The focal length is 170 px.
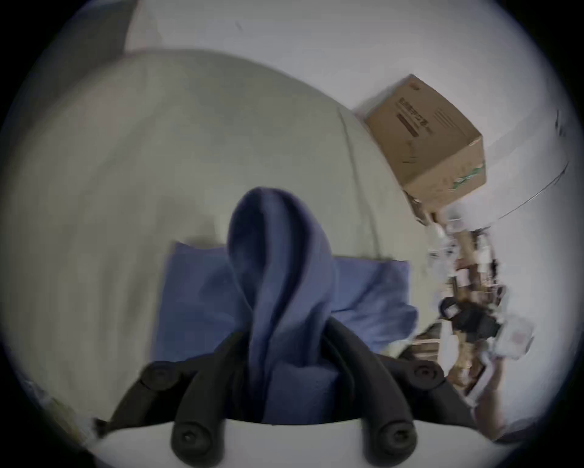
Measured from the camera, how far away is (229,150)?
24.5 cm

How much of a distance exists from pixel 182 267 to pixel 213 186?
11.3 centimetres

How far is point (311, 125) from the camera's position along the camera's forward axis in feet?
1.434

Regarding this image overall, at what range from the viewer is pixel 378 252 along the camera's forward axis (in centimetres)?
35.1

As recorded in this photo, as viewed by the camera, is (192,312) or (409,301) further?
(409,301)

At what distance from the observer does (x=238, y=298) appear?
5.99 inches

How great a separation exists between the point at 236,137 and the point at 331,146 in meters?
0.281

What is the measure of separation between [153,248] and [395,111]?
1194 mm

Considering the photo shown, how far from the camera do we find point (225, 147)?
0.243 meters

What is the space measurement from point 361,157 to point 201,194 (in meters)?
0.536

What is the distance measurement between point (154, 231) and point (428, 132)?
3.367 ft

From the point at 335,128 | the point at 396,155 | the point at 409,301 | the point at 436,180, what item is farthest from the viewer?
the point at 396,155

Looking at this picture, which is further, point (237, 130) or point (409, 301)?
point (409, 301)

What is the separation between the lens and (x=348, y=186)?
0.387 meters

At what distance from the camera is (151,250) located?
141 millimetres

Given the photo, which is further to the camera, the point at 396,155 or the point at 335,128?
the point at 396,155

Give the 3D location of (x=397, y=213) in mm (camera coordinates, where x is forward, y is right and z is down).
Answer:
(516, 355, -74)

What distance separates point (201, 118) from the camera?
0.241 m

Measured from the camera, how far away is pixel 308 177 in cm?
31.7

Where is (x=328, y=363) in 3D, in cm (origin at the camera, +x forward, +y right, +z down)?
(6.4, 1.7, 5.9)

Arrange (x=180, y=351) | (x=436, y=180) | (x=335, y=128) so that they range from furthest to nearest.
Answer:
(x=436, y=180) → (x=335, y=128) → (x=180, y=351)

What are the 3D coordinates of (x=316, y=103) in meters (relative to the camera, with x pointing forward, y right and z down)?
(0.578, 0.099, -0.542)

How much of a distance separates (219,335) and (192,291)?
49 millimetres
